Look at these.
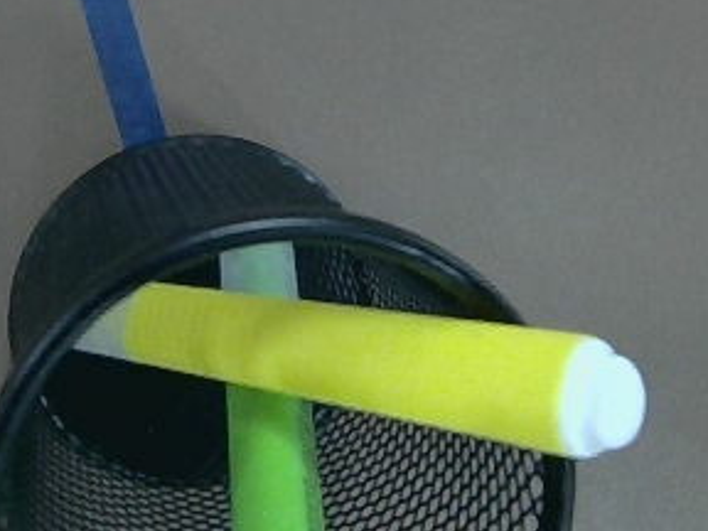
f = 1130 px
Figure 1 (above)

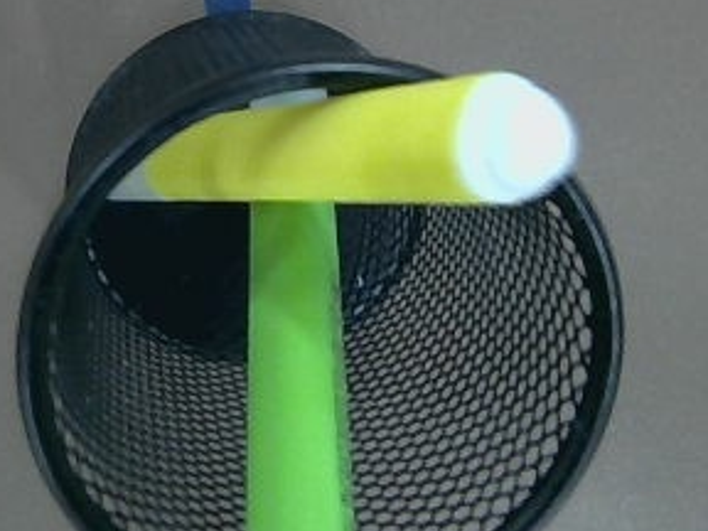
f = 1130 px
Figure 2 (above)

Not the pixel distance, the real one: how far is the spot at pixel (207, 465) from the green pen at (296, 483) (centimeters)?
6.2 cm.
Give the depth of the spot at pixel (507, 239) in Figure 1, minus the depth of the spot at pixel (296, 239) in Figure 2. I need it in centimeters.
9.3 cm.
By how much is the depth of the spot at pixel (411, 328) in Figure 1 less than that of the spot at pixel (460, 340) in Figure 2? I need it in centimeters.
5.8 cm.
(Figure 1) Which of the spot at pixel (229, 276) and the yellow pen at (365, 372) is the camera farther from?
The spot at pixel (229, 276).
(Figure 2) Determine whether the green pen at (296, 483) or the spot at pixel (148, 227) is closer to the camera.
The green pen at (296, 483).
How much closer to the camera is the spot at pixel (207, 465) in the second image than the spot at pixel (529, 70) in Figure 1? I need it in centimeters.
4.6 cm.
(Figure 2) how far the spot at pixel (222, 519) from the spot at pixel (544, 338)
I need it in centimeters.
6.4 cm.
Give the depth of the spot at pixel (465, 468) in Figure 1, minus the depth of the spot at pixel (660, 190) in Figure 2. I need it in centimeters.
-6.7 cm.
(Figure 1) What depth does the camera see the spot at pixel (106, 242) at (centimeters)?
18.9 cm.
